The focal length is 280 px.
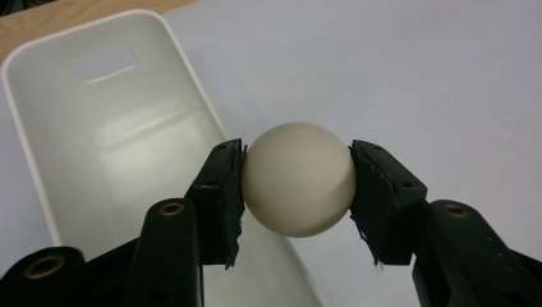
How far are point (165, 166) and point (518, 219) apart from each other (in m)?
0.311

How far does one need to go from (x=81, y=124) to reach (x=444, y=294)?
25.5 centimetres

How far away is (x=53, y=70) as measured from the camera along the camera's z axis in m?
0.184

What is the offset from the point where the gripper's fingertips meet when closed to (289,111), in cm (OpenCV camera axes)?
(0.8, -4.8, 15.4)

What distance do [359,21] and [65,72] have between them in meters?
0.293

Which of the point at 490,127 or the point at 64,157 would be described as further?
the point at 490,127

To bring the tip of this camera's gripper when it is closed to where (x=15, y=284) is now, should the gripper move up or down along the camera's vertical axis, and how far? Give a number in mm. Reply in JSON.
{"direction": "down", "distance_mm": 17}

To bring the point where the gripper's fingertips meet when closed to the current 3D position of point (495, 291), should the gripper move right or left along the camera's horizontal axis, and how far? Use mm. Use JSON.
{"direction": "right", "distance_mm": 28}

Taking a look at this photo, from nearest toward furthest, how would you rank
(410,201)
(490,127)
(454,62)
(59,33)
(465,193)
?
(410,201)
(59,33)
(465,193)
(490,127)
(454,62)

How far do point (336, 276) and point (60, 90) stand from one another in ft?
0.807

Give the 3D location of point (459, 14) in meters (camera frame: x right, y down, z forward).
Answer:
(0.228, -0.168, 0.333)

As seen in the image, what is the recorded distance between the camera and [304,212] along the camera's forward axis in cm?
8.3

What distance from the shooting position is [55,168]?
165 mm

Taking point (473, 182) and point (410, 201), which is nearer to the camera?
point (410, 201)

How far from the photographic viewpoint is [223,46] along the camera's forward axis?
0.294 meters

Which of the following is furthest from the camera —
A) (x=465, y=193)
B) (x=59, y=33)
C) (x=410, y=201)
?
(x=465, y=193)

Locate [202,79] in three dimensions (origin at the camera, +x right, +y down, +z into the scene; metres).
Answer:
(-0.068, -0.074, 0.276)

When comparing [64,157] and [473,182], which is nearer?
[64,157]

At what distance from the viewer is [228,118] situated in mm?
262

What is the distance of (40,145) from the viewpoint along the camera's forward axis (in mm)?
157

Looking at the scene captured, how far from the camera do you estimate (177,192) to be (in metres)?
0.232

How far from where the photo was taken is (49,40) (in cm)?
16.9

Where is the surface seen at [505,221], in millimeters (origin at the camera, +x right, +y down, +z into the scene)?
(205, 59, 240)

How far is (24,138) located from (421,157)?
0.961 ft

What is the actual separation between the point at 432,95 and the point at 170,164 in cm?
26.8

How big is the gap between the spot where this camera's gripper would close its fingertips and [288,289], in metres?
0.133

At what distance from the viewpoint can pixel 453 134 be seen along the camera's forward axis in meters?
0.270
